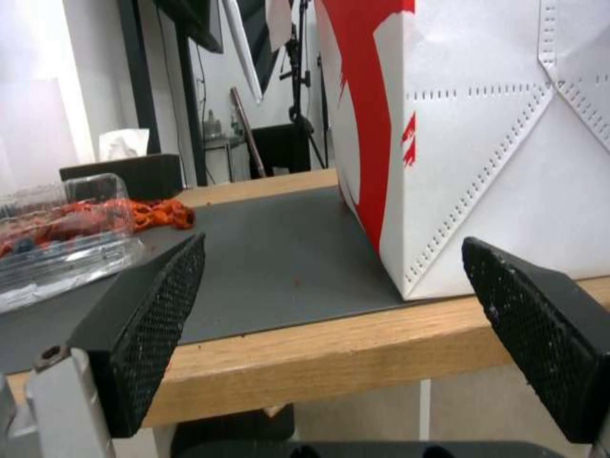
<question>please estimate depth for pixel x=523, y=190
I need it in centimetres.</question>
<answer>Depth: 19.9 centimetres.</answer>
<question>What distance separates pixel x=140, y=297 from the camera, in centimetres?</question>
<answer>Pixel x=140, y=297 sits about 8.2 centimetres away.</answer>
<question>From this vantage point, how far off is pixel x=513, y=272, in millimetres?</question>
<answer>94 millimetres from the camera.</answer>
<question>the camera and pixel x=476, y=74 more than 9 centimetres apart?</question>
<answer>Yes</answer>
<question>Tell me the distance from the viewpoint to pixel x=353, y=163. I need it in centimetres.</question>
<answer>I'd say 27.4 centimetres.</answer>
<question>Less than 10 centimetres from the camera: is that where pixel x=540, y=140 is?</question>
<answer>No</answer>
